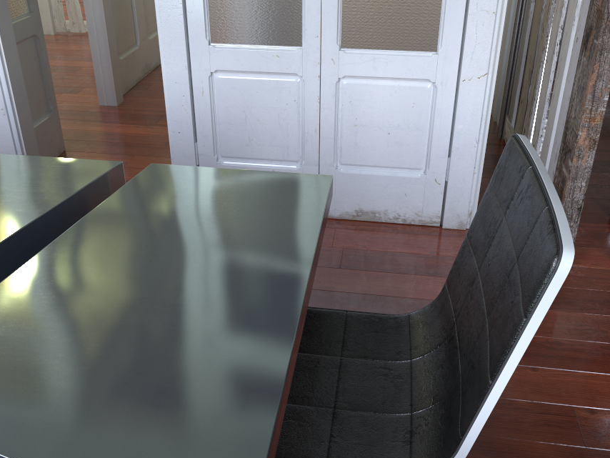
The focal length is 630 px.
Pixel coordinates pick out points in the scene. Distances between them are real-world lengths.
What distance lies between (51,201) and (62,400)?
0.65 meters

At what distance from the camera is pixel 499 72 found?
3589 mm

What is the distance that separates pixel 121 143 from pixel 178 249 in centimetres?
228

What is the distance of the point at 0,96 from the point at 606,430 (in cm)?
251

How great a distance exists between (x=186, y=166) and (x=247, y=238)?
0.39 m

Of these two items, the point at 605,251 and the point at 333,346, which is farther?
the point at 605,251

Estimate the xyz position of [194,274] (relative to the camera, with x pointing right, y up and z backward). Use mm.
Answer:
(-211, -87, -1219)

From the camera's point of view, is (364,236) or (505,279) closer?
(505,279)

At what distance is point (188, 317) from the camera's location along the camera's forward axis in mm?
1110

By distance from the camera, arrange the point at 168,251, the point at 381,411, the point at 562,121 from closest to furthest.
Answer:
the point at 381,411 → the point at 168,251 → the point at 562,121

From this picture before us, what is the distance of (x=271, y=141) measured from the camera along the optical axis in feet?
8.44

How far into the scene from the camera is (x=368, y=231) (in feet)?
8.61

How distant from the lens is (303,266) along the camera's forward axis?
124cm

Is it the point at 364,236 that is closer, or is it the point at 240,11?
the point at 240,11

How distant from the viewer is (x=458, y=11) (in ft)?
7.20

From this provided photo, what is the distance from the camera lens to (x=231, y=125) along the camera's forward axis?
8.40ft

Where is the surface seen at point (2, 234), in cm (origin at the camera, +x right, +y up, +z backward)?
(-64, -1, -134)

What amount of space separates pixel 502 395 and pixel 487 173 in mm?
1476

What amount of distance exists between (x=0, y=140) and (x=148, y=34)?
77.3 inches

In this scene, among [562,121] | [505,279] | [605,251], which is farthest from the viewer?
[605,251]

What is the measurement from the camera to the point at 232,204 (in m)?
1.46

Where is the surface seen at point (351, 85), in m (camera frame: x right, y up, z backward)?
(0.18, 0.55, -2.40)

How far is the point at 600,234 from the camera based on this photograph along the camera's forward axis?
2605 millimetres
